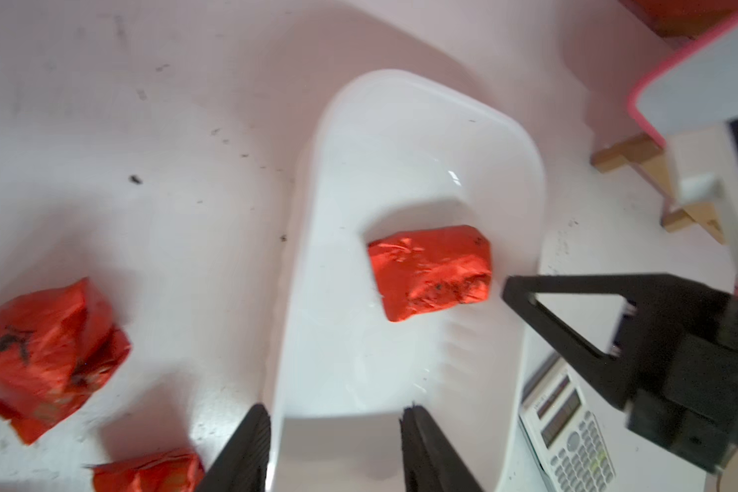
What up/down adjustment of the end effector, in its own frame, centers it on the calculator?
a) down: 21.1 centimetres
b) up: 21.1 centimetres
a) down: 21.1 centimetres
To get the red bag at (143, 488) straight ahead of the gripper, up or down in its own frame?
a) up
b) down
b) down
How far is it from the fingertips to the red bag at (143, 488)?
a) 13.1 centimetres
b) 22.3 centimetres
a) 13.1 centimetres
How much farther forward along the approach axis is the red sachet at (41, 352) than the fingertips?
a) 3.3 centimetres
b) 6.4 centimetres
a) 3.3 centimetres
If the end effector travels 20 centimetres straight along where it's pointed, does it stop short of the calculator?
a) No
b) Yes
a) No
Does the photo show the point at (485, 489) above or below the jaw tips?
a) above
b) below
b) below
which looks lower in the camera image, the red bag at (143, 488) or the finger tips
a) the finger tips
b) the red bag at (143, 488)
b) the red bag at (143, 488)
